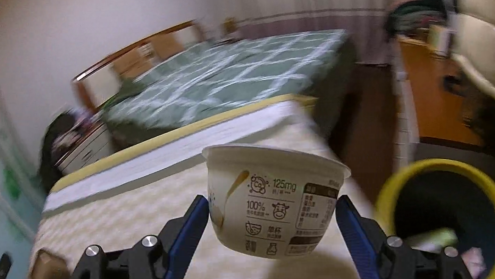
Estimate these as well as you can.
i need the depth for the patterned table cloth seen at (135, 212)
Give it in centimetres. Around 25.8 cm
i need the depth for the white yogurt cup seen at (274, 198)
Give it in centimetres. Around 9.3 cm
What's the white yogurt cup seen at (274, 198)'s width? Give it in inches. Around 2.7 in
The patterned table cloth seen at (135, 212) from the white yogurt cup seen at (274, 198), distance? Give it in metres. Around 0.273 m
